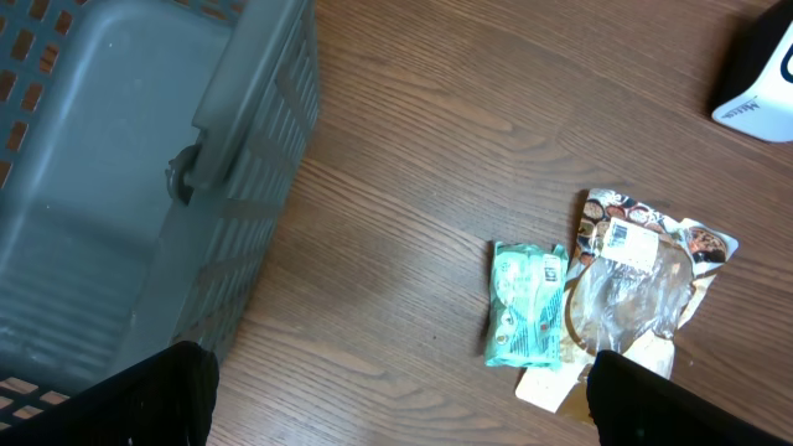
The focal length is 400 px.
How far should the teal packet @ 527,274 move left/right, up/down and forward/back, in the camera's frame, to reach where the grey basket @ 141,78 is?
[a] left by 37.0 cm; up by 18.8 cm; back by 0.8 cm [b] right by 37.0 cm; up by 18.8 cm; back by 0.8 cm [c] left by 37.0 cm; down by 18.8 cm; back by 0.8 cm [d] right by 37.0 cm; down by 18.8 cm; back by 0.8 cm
[a] left by 37.0 cm; up by 18.8 cm; back by 0.8 cm
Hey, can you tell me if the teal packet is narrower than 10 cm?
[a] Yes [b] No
[a] Yes
